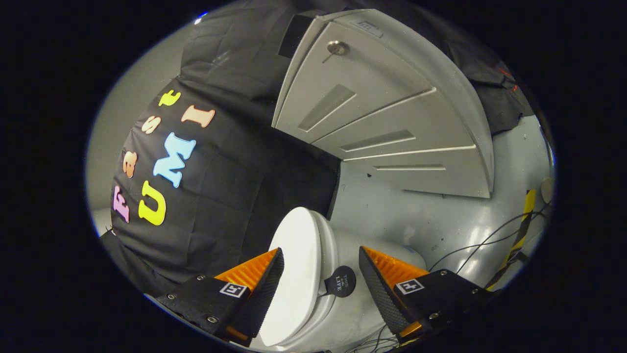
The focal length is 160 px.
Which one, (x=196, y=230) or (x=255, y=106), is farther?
(x=255, y=106)

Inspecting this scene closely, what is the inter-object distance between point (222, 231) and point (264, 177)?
0.51 meters

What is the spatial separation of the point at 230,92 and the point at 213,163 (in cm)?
59.3

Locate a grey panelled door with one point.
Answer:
(382, 108)

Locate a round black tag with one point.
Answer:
(341, 281)

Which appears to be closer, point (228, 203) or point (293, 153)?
point (228, 203)

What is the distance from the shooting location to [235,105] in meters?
0.91

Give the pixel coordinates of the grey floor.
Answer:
(431, 215)

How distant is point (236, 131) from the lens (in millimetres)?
943

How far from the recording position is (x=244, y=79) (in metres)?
0.75

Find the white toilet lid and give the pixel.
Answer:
(294, 274)

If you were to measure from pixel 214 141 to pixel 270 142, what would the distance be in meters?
0.40

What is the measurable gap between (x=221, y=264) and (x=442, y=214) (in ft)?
4.14

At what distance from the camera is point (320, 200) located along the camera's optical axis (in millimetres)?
1193

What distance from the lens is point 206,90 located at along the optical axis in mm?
789

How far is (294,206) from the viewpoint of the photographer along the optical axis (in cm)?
108.7

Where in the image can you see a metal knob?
[338,48]

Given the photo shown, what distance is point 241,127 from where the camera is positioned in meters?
0.96

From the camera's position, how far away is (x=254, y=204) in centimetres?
96.5

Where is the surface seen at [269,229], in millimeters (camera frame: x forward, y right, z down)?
(990, -337, 353)

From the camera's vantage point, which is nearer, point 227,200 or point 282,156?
point 227,200

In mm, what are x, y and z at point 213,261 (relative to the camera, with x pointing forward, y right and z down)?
(796, -735, 622)
